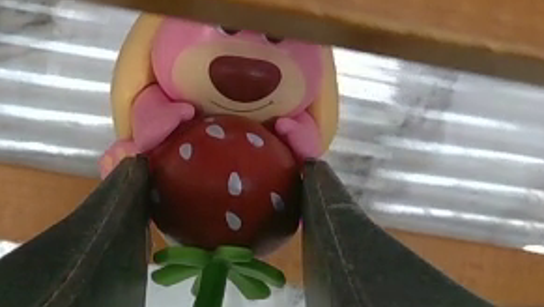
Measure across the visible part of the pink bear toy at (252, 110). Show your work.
True span ≈ 5.0 cm
Edges: (111, 93), (335, 121)
Apparent span = √((335 - 111)² + (121 - 93)²) = 226 px
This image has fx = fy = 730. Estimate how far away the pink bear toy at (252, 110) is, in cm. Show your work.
Distance = focal length × true span / apparent span = 730 × 5.0 / 226 = 16.2 cm
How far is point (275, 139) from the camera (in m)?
0.146
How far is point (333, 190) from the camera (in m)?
0.123
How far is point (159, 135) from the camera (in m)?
0.148
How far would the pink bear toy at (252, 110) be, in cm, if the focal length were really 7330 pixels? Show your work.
Distance = focal length × true span / apparent span = 7330 × 5.0 / 226 = 162.2 cm
